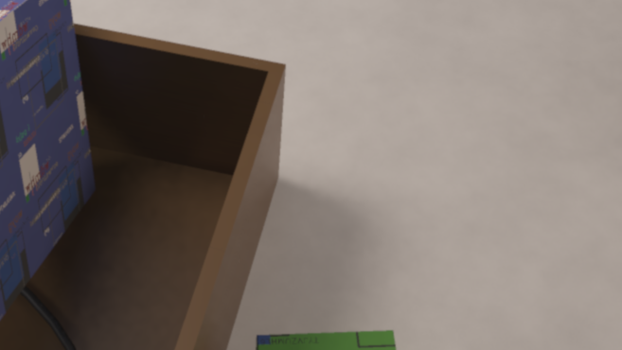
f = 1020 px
Input: Pixel (477, 176) — depth in cm? A rough figure will do.
Output: 79
Input: depth of pixel (382, 55)
In cm, please. A rough figure will do.
Output: 87
Input: What is the distance between the camera and pixel (484, 252) in cm? A rough figure will do.
Output: 74
Input: From where this photo was taken, how far away is pixel (76, 278) in cm? A rough figure will do.
Output: 70
Input: how far away is pixel (182, 37) from the camera in this shot
In cm, please. A rough figure will do.
Output: 87
Input: how far between pixel (477, 176) and pixel (76, 278)
In cm, please. A rough figure will do.
Output: 31
